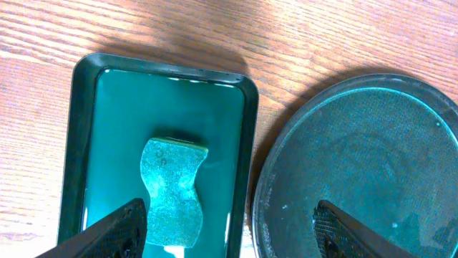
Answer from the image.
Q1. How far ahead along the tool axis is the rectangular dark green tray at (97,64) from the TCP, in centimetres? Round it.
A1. 18cm

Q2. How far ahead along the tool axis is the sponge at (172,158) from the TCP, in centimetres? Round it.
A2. 14cm

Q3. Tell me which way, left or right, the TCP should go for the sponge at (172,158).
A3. Left

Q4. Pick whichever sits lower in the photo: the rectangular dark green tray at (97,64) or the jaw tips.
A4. The jaw tips

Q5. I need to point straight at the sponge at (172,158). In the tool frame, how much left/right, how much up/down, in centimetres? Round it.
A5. Left 6cm; down 7cm

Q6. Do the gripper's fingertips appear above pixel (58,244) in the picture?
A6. Yes

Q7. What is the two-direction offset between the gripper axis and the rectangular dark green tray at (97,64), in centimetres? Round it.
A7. Left 14cm; up 3cm

